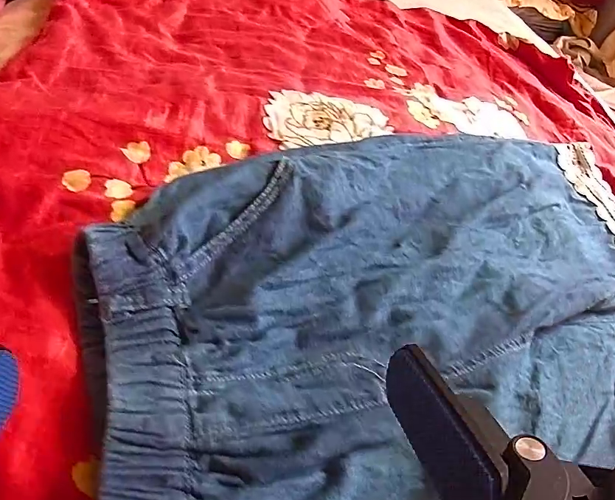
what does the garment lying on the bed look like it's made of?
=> Denim or denim-like fabric
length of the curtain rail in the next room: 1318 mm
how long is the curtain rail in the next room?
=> The curtain rail in the next room is 1318 mm long.
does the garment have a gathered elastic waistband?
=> Yes, the waistband is gathered and elasticated.
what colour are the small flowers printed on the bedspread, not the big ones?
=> The small flowers are yellow-orange.
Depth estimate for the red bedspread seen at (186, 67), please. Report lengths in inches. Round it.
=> 15
